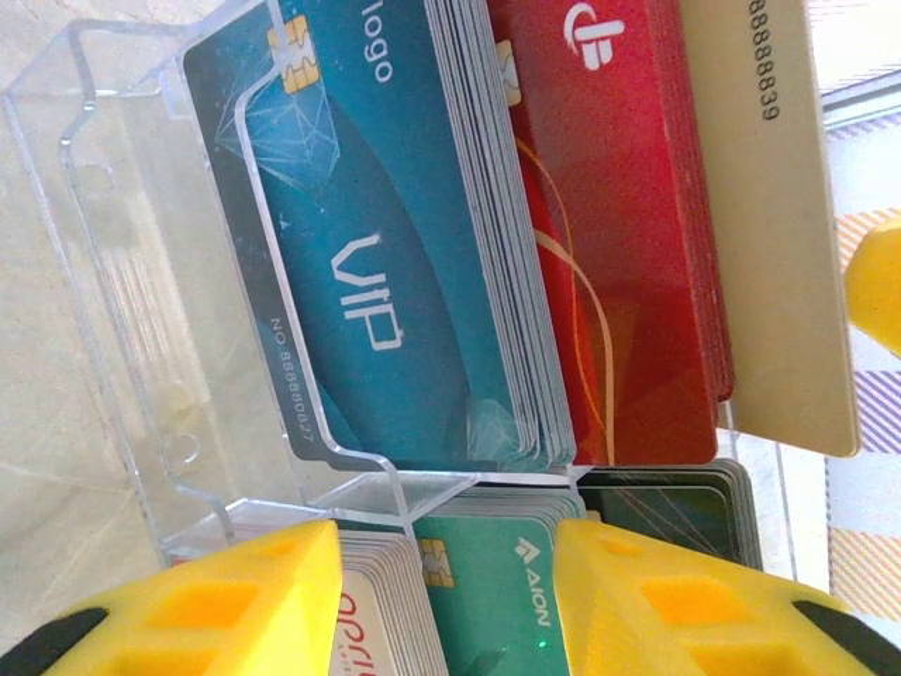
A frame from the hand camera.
> If the red card at x=620, y=241 were shoved sideways into the teal VIP card at x=366, y=268, which side of the red card at x=620, y=241 would take the hit, right or left, as the camera sees it?
left
> For an observer opposite the camera and looking at it, does the teal VIP card at x=366, y=268 appear to the left of the red card at x=620, y=241?
no
